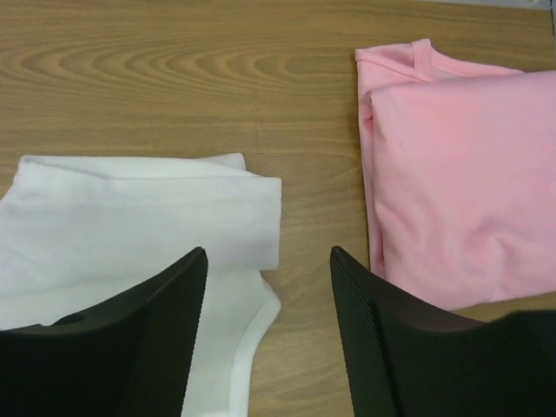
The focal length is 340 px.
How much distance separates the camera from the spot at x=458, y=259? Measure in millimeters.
249 mm
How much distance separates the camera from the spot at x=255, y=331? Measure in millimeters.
239 mm
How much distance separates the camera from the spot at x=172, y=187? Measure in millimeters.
232 mm
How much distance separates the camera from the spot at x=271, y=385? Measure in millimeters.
240 mm
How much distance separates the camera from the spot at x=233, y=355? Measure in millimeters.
235 mm
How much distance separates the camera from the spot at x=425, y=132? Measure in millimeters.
248 mm
